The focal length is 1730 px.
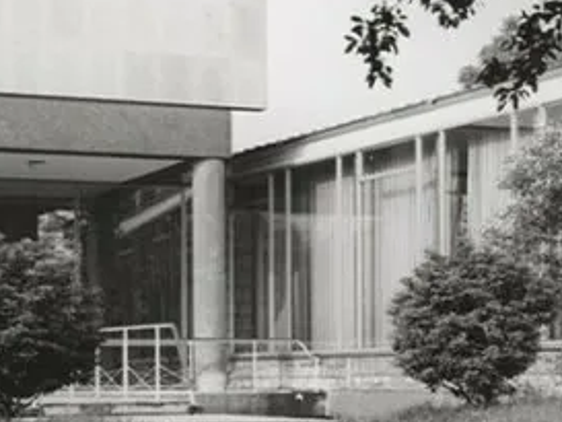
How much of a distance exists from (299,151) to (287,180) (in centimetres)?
85

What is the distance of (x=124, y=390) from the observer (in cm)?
2627

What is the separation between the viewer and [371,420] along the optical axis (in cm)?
1946

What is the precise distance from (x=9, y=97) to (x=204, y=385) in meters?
5.38

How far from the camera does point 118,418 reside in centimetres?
2038

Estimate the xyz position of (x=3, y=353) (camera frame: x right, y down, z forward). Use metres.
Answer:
(-2.86, 1.47, 18.20)

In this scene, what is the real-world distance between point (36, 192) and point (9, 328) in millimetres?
11098

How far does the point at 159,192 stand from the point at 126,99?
3213mm

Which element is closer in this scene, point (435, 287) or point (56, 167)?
point (435, 287)

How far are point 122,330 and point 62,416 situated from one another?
8.03 meters

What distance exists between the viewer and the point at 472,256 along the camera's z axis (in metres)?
18.8

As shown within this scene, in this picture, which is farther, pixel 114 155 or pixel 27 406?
pixel 114 155

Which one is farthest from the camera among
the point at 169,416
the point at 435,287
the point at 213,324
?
the point at 213,324

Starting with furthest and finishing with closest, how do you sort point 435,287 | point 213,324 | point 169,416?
point 213,324
point 169,416
point 435,287

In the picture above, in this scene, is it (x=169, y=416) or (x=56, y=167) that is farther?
(x=56, y=167)

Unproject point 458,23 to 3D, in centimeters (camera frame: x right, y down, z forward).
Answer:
(73, -77, 708)

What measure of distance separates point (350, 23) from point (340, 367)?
63.7 feet

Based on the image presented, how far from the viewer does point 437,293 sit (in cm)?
1882

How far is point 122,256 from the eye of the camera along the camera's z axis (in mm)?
29166

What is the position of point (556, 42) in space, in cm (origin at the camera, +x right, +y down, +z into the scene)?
(112, -69, 697)

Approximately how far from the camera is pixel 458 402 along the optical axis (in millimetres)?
20256

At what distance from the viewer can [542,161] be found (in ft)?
64.0

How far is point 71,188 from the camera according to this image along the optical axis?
1153 inches
